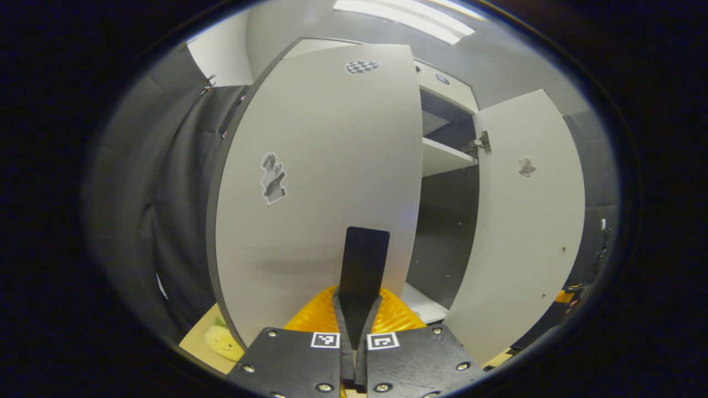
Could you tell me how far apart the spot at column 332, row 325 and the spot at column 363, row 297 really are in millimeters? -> Around 38 millimetres.
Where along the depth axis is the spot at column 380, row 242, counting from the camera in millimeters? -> The spot at column 380, row 242 sits about 124 millimetres away.
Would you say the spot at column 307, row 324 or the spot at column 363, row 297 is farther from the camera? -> The spot at column 363, row 297, I'd say.
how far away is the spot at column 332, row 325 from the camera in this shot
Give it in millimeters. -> The depth is 81 millimetres.
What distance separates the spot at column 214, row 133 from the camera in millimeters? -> I'd say 180 millimetres.
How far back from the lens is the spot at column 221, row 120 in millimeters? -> 182 millimetres.
